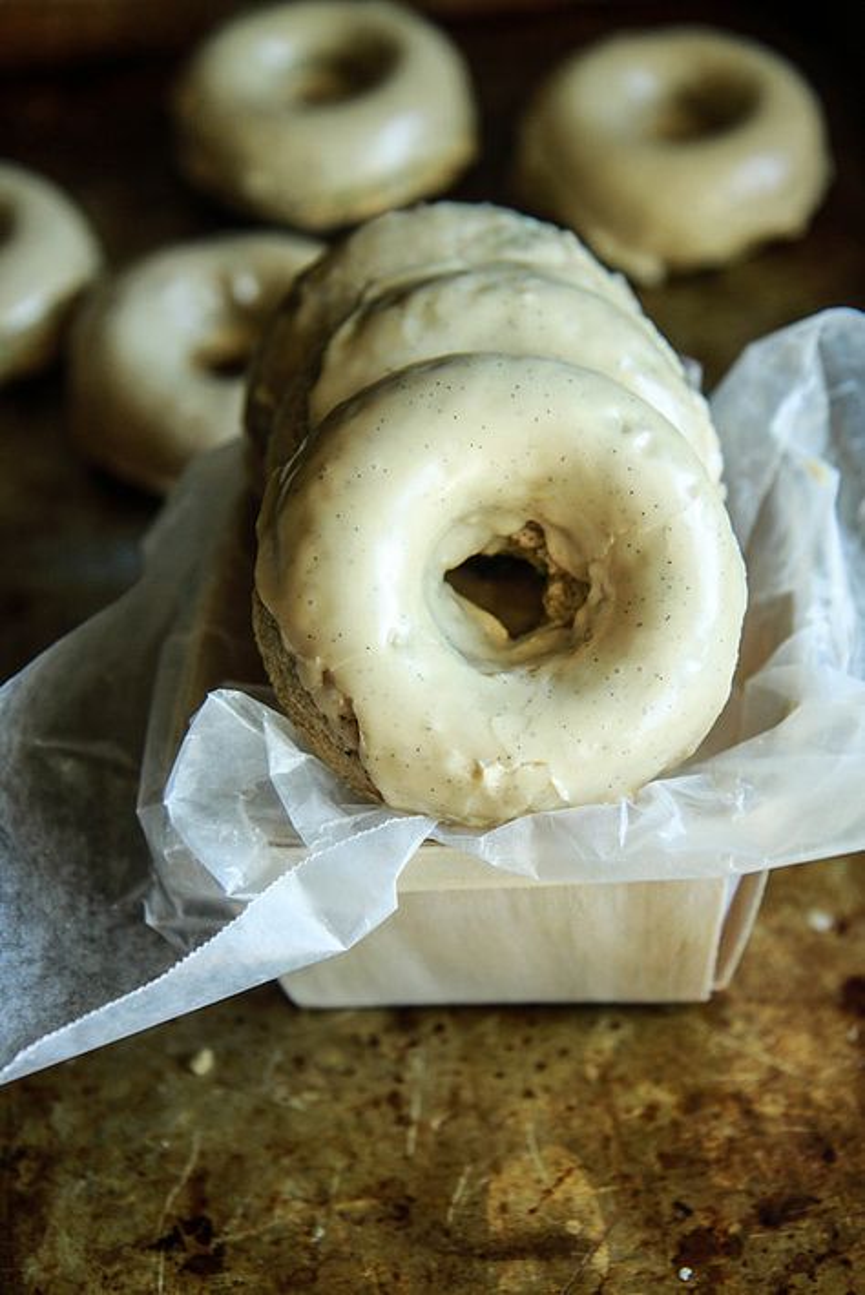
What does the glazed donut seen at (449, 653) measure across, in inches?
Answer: 3.1
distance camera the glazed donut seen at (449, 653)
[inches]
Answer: 15.1
